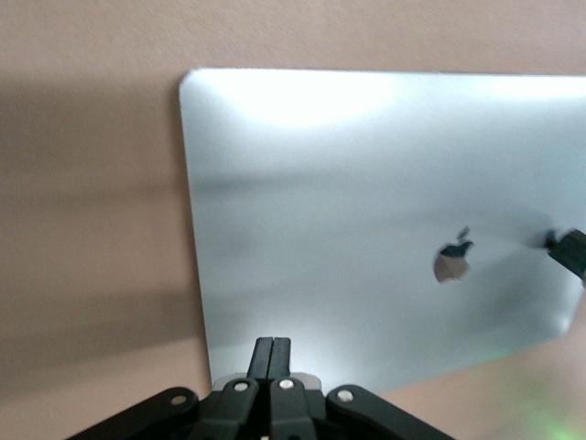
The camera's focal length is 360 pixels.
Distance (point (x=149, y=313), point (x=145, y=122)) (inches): 4
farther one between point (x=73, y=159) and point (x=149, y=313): point (x=149, y=313)
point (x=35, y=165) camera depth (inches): 5
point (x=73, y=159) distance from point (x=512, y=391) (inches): 16
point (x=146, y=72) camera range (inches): 5
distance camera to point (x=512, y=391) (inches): 13
